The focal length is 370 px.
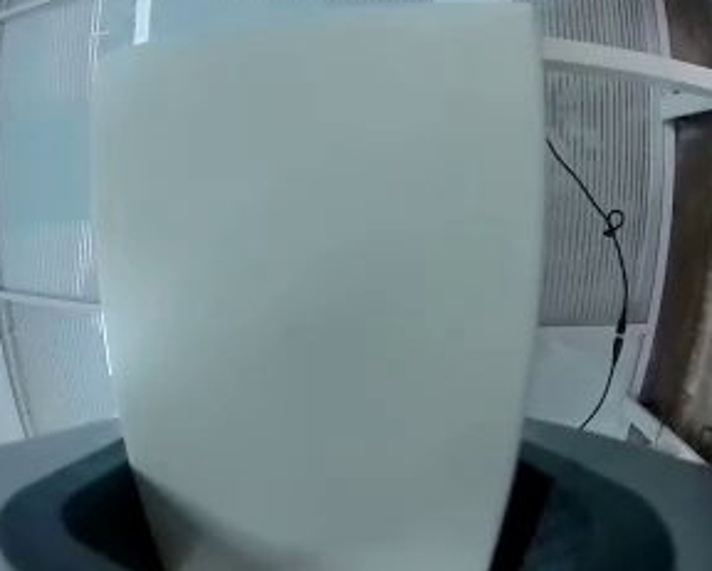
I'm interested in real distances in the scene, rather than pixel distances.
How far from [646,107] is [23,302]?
2.093 meters

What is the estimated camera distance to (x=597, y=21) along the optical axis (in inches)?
31.55

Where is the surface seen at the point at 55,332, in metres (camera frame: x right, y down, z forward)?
(-1.019, 0.192, 1.062)

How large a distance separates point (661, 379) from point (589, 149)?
70.7 centimetres

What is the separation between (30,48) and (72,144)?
0.407 metres

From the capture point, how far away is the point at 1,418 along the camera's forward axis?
1138 mm

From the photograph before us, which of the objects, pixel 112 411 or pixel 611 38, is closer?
pixel 611 38

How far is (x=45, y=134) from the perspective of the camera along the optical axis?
89.0 cm

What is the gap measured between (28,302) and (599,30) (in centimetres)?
200.8

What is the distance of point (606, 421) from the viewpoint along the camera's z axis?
1077 mm

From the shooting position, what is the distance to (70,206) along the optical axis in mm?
951

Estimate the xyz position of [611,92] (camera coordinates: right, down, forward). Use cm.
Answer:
(72.6, -51.1, 84.9)

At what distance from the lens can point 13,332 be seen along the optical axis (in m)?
1.068

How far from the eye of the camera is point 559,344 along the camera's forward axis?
3.325ft

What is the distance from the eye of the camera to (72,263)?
99.9 centimetres

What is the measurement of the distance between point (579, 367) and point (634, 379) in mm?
216

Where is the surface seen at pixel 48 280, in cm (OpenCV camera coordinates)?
(-101.6, 1.3, 101.4)

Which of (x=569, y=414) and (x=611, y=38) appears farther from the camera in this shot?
(x=569, y=414)

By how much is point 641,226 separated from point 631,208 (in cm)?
6.3

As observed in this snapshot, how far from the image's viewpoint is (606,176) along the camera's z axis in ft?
2.985

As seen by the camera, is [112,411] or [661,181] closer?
[661,181]
